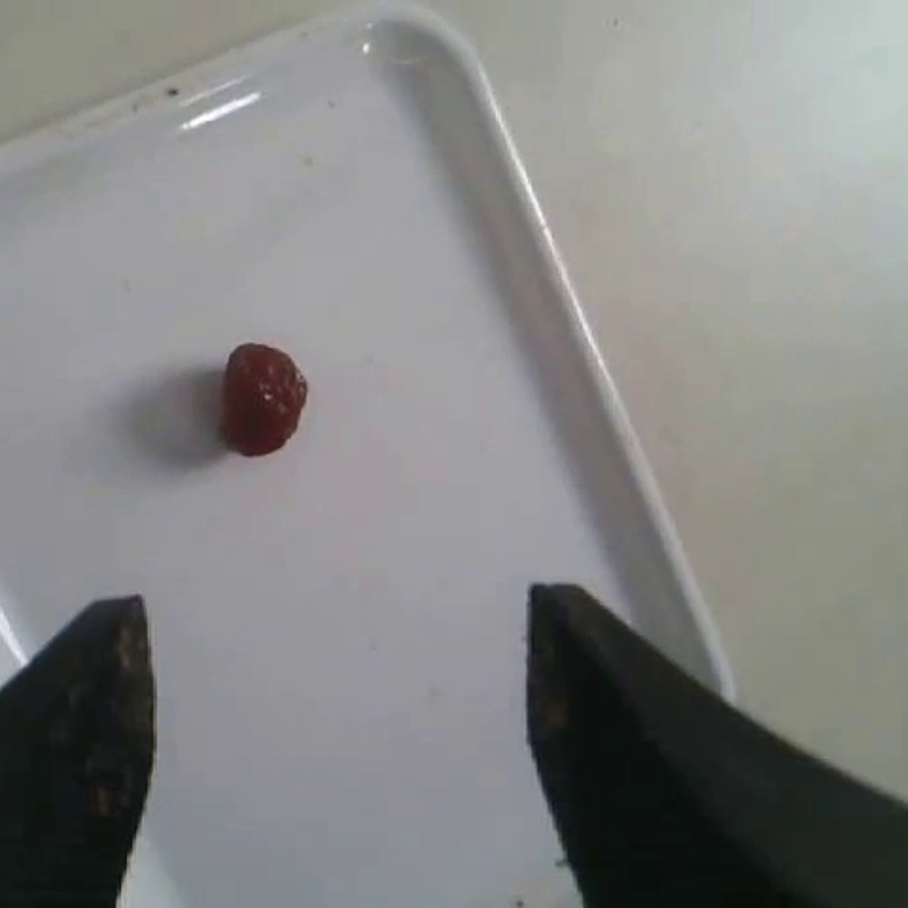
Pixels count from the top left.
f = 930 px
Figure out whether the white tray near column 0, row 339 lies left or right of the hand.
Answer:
left
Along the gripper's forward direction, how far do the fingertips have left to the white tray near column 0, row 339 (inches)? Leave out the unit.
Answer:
4.5
